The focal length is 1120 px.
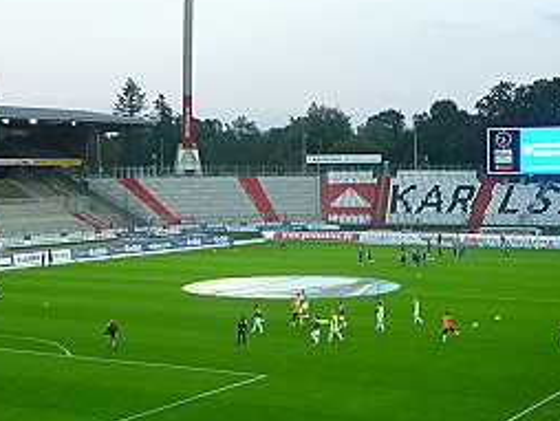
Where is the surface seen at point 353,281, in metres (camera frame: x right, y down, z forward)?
(3.96, 3.78, 59.52)

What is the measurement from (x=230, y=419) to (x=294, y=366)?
710 centimetres

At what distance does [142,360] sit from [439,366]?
9.90m

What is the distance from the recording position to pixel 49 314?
48.5 metres

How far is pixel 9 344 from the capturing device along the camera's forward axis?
40.9 meters

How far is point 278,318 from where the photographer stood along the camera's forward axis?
4568 cm

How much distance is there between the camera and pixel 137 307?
50.5 m

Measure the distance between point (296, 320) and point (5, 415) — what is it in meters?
16.1

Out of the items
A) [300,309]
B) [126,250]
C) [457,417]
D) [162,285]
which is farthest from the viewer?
[126,250]

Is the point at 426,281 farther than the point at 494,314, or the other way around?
the point at 426,281

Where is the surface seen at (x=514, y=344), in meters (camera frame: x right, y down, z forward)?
(8.40, 4.81, 39.41)

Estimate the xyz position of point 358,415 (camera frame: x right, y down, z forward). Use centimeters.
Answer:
(204, 534, 2882)

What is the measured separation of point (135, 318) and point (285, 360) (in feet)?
40.2

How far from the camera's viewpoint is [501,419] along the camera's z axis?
28.3 metres

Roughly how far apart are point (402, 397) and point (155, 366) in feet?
29.8

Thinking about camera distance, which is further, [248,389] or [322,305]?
[322,305]

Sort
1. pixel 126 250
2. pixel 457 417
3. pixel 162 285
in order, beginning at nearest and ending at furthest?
1. pixel 457 417
2. pixel 162 285
3. pixel 126 250

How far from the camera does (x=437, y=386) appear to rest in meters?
32.4

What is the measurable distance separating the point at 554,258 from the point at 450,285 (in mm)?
18127

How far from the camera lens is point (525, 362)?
3613cm

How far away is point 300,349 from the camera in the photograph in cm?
3860

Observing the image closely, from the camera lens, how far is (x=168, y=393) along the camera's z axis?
3215 centimetres

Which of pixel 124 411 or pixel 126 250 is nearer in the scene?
pixel 124 411
